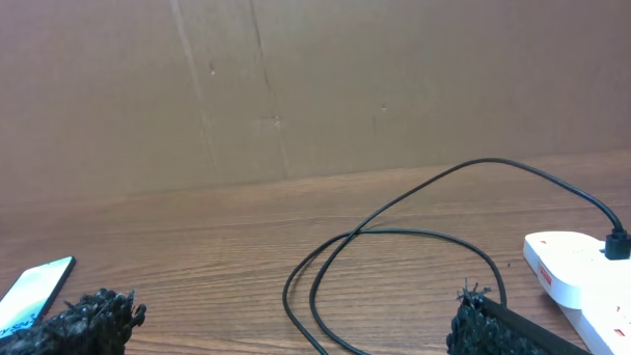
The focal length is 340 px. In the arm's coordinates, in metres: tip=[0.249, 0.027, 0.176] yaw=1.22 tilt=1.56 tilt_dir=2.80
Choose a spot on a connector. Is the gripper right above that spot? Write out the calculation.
Connector: pixel (618, 242)
Where the gripper would land: below the image
Offset right in the image ≈ 0.223 m
Offset up in the image ≈ 0.139 m
Image right, in the arm's axes = (cos(yaw), sin(yaw)) = (cos(1.22), sin(1.22)) = (0.344, 0.939)
Image up, in the arm's axes = (-sin(yaw), cos(yaw)) = (-0.939, 0.344)
Move = offset right * image right + offset up * image up = 0.223 * (0.344, 0.939) + 0.139 * (-0.939, 0.344) = (-0.054, 0.257) m
Goal = tip + move = (0.249, 0.027) + (-0.054, 0.257) = (0.195, 0.284) m
Distance to move = sqrt((-0.054)^2 + 0.257^2) = 0.263 m
Lined up (within 0.02 m)? 0.263 >= 0.02, so no
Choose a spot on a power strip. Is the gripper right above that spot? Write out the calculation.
Power strip: pixel (583, 279)
Where the gripper would land: below the image
Offset right in the image ≈ 0.199 m
Offset up in the image ≈ 0.131 m
Image right, in the arm's axes = (cos(yaw), sin(yaw)) = (cos(1.22), sin(1.22)) = (0.344, 0.939)
Image up, in the arm's axes = (-sin(yaw), cos(yaw)) = (-0.939, 0.344)
Move = offset right * image right + offset up * image up = 0.199 * (0.344, 0.939) + 0.131 * (-0.939, 0.344) = (-0.055, 0.232) m
Goal = tip + move = (0.249, 0.027) + (-0.055, 0.232) = (0.194, 0.259) m
Distance to move = sqrt((-0.055)^2 + 0.232^2) = 0.238 m
Lined up (within 0.02 m)? 0.238 >= 0.02, so no
